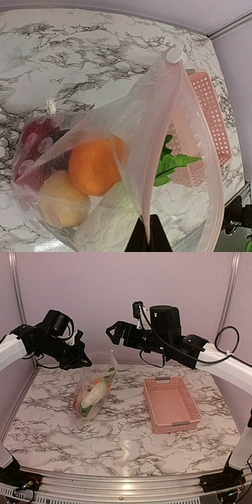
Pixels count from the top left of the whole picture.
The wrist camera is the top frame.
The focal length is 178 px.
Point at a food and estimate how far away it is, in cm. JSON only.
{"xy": [94, 165], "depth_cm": 19.0}
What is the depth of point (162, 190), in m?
0.445
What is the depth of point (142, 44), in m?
0.481
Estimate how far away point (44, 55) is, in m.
0.324
